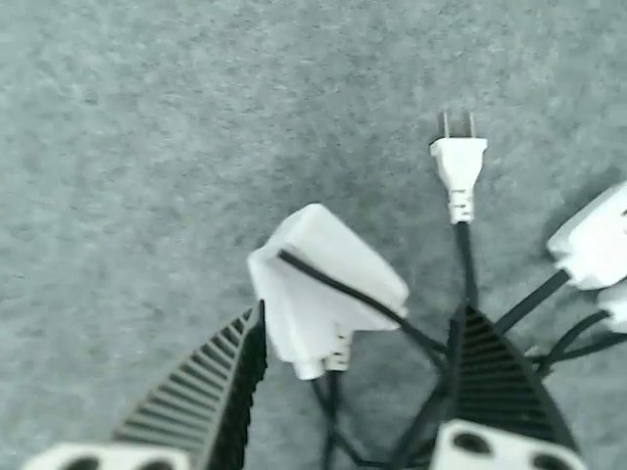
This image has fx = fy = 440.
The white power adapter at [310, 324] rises 4.0 centimeters from the floor.
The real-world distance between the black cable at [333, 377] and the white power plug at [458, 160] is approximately 11.7 centimeters.
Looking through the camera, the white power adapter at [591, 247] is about 19.3 centimeters away.
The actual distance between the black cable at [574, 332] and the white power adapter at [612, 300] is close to 2.1 centimeters.
